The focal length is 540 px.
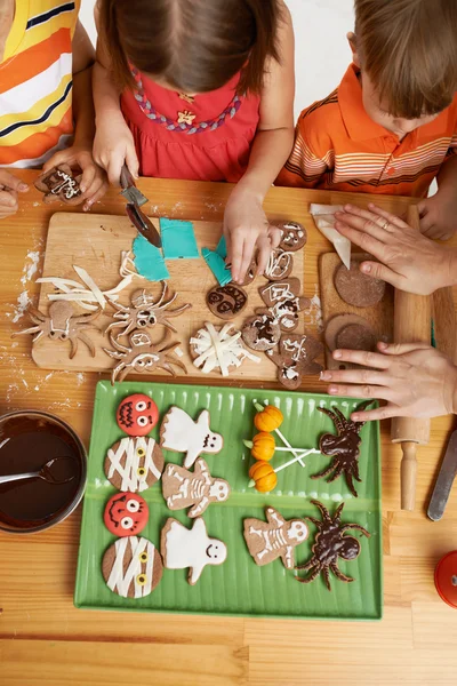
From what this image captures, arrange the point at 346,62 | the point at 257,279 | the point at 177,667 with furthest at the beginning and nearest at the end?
the point at 346,62, the point at 257,279, the point at 177,667

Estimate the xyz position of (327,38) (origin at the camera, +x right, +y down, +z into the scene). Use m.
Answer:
(0.40, -1.24, 2.18)

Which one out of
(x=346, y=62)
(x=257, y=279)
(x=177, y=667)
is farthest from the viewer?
(x=346, y=62)

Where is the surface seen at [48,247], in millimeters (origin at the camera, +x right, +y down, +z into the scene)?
(-306, -162, 914)

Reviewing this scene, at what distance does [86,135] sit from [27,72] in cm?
15

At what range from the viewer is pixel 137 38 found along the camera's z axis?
69 cm

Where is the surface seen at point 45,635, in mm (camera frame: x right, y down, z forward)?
(-259, 413, 759)

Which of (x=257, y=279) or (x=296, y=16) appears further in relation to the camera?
(x=296, y=16)

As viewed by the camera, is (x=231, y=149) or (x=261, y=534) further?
(x=231, y=149)

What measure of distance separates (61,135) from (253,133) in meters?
0.37

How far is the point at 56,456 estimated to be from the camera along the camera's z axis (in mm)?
764

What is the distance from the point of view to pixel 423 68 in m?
0.79

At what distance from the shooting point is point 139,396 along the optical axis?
33.4 inches

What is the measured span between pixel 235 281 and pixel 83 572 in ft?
1.66

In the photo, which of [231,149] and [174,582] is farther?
[231,149]

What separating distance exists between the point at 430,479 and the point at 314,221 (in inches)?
19.1

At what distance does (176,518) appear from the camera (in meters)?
0.81

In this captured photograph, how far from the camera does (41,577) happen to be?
78 cm

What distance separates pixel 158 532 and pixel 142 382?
0.76ft

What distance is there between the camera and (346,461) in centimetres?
85

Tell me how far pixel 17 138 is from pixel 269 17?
0.53 meters

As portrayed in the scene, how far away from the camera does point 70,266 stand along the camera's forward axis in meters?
0.91

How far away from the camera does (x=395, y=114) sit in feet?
2.86
